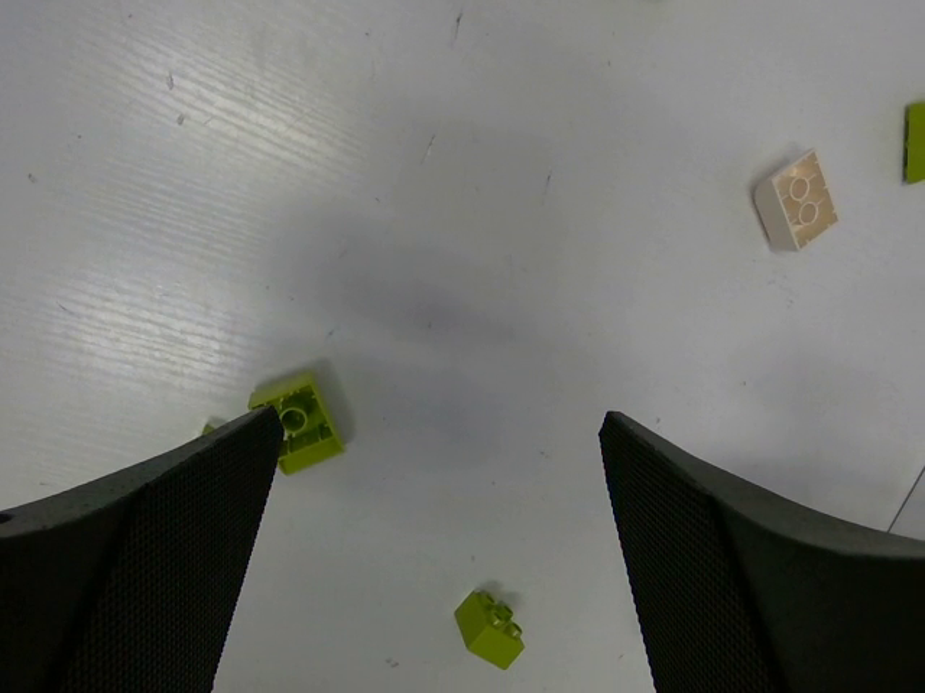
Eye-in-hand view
Query: If this photo were printed on thin paper and viewed through the back against a light, would the small dark green lego at (919, 166) appear to the left or right of the yellow-green lego at (489, 631)?
Result: Left.
Query: Listing them right to left as the camera sees them, which should I name first, the yellow-green lego at (489, 631) or the small dark green lego at (919, 166)?
Result: The small dark green lego.
Query: Pulling a blind down over this picture from the top, which disappears first: the yellow-green lego at (489, 631) or the small dark green lego at (919, 166)?
Result: The small dark green lego.
Query: With y measured downward from the top of the image, whose center has the lower y number, the small dark green lego at (919, 166) or the yellow-green lego at (489, 631)?
Result: The small dark green lego.
